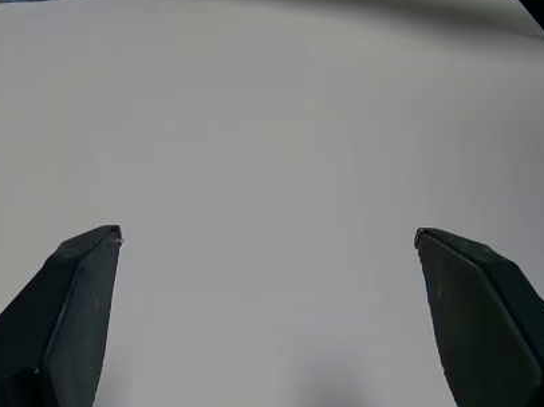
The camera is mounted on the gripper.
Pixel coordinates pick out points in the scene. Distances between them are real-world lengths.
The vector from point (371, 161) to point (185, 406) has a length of 0.167 meters.
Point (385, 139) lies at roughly 0.311 meters from the camera.
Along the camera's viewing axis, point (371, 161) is 0.296 meters out.
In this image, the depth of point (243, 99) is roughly 0.340 meters.
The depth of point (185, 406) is 0.189 meters.
